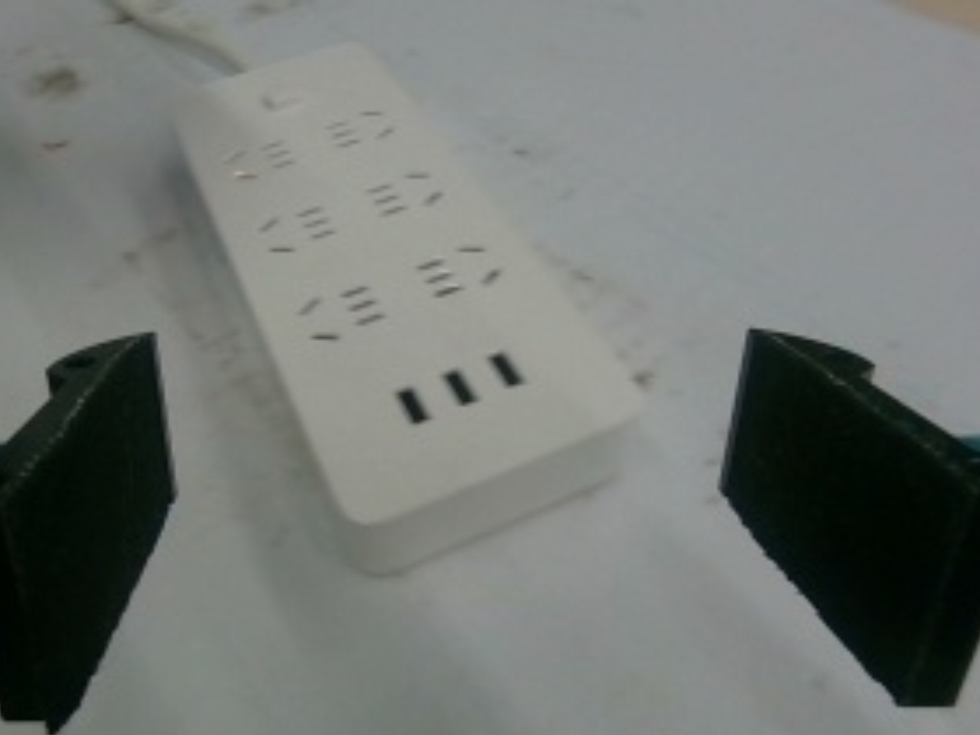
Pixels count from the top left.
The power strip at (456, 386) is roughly 8.5 cm across.
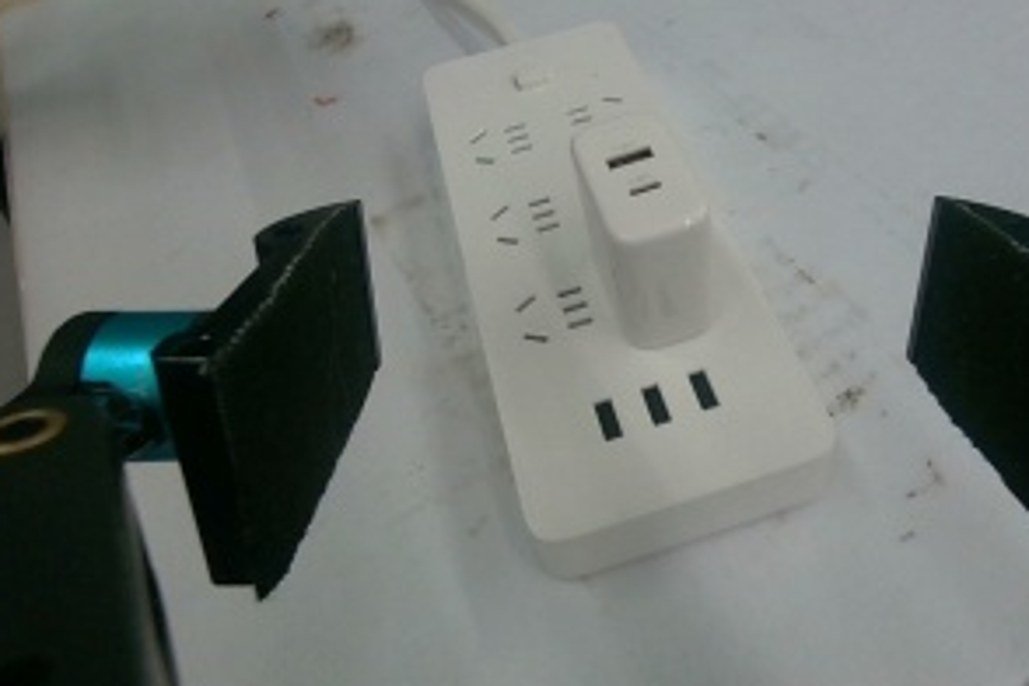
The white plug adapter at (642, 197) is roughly 3.1 cm across.
